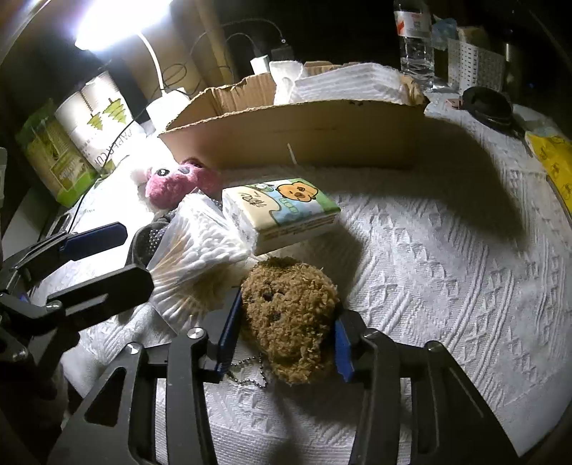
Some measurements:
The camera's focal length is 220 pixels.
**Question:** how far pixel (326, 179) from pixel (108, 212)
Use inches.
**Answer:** ~12.5 inches

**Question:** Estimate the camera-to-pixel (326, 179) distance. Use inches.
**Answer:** Roughly 7.4 inches from the viewpoint.

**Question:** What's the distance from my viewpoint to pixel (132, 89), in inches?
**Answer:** Roughly 16.2 inches.

